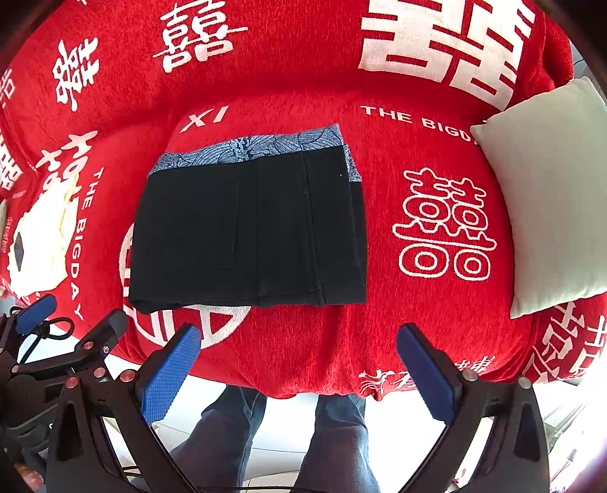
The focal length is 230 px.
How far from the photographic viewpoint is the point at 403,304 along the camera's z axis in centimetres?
28.2

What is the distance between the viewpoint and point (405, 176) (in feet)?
1.030

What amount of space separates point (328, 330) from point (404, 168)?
10.39 inches

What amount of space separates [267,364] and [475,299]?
1.041 ft

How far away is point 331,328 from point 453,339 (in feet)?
0.624

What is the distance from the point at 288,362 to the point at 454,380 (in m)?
0.249

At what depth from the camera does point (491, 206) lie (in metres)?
0.299

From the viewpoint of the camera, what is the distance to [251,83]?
0.340m

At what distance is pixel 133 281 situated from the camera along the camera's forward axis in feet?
0.785

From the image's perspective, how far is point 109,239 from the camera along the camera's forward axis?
344mm

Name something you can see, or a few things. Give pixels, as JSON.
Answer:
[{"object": "pale cushion", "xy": [550, 197]}, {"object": "red printed sofa cover", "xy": [420, 320]}, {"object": "cream folded garment", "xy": [42, 243]}]

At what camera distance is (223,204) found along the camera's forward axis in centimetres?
25.0

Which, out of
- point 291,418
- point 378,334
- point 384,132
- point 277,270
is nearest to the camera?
point 277,270

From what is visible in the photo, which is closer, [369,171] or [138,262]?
[138,262]

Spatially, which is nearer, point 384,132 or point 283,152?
point 283,152

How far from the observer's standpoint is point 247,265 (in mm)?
233

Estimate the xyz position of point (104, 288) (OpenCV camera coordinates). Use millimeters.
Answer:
(-366, 57, 328)

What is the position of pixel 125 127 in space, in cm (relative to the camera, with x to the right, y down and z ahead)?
(-42.2, -31.9, 38.9)
